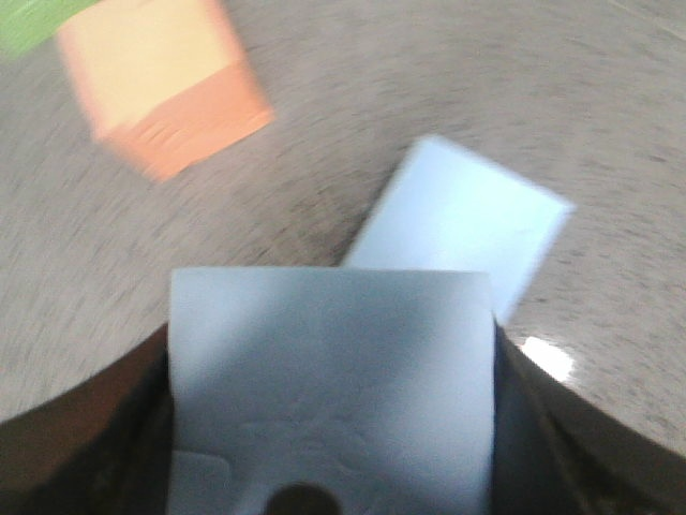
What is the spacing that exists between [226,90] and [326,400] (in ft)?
0.578

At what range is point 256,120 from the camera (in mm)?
268

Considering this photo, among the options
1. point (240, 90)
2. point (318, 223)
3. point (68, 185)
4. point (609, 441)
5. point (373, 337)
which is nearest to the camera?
point (609, 441)

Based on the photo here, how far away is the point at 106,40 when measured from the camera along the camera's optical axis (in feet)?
0.744

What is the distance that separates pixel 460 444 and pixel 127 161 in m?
0.245

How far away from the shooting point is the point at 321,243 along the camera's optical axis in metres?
0.258

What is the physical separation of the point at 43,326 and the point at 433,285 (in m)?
0.244

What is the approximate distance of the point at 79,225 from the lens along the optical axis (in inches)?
10.91

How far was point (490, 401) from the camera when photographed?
93mm

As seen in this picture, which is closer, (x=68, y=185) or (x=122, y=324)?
(x=122, y=324)

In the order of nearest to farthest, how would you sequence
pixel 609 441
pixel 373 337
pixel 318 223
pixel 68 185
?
pixel 609 441 < pixel 373 337 < pixel 318 223 < pixel 68 185

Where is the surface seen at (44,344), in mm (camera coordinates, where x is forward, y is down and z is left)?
(265, 56, 150)

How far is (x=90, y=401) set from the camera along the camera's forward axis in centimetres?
7.7

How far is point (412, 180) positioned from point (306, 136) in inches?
3.64

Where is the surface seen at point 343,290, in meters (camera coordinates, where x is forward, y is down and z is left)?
(0.093, 0.010, 0.000)

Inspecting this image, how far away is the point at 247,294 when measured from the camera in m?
0.093

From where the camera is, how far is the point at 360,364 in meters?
0.091

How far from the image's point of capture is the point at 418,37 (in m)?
0.277

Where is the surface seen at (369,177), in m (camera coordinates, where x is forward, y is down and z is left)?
(0.262, -0.028, -0.013)

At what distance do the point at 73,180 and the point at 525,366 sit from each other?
26.5 cm

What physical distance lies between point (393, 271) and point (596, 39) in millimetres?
233

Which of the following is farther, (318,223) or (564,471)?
(318,223)

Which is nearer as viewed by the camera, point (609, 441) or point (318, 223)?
point (609, 441)
